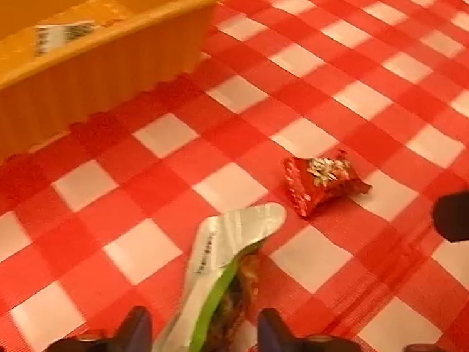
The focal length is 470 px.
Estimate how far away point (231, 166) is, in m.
0.249
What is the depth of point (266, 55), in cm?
31.1
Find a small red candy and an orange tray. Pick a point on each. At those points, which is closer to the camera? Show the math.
Small red candy: pixel (318, 182), depth ~ 22.2 cm
Orange tray: pixel (68, 107), depth ~ 26.0 cm
Compare the depths: 22.2 < 26.0
Answer: small red candy
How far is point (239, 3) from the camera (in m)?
0.357
